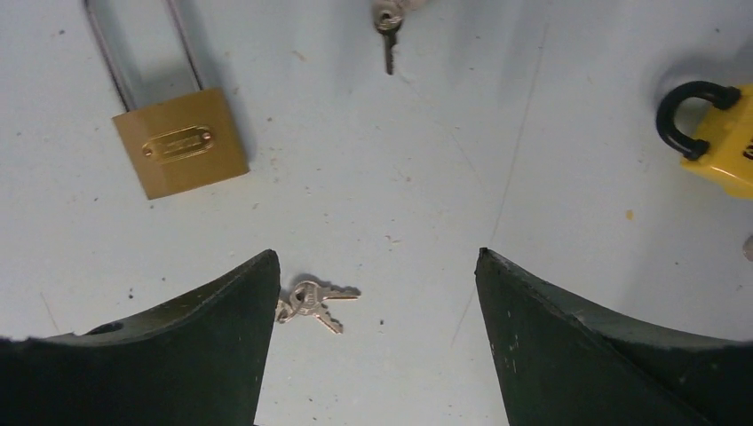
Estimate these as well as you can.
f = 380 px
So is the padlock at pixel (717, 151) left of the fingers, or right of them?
Right
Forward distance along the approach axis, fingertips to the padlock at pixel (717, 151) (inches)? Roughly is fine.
2 in
